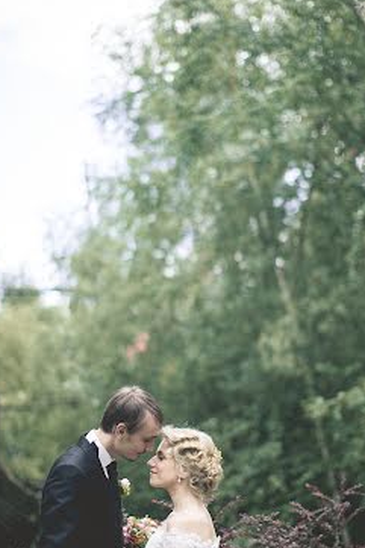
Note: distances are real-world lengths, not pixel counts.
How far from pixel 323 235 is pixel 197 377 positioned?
2.56 metres

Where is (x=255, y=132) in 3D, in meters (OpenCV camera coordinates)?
(0.86, -1.68, 8.79)

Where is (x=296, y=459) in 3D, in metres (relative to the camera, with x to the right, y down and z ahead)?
(1.35, 2.21, 8.80)

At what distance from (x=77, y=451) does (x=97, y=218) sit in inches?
345

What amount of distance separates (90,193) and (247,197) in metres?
2.60

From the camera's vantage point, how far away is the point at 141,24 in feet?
31.6

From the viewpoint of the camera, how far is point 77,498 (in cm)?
288

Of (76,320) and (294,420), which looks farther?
(76,320)

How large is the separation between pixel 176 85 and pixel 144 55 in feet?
3.50

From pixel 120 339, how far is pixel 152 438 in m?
7.83

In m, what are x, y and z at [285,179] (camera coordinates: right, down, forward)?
(1.34, -1.23, 9.67)

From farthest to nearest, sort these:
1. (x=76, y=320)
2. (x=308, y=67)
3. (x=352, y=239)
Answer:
(x=76, y=320), (x=352, y=239), (x=308, y=67)

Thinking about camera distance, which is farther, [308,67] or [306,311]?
[306,311]

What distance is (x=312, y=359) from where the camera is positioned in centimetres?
946

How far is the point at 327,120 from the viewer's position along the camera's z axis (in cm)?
794

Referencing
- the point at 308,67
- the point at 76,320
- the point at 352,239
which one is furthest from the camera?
the point at 76,320

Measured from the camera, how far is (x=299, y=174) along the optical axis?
9511 mm

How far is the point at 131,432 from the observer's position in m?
3.01

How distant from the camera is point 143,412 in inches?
118

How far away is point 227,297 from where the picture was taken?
1025 cm

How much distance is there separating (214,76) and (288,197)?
1812 mm

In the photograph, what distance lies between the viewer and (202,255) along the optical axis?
1047cm
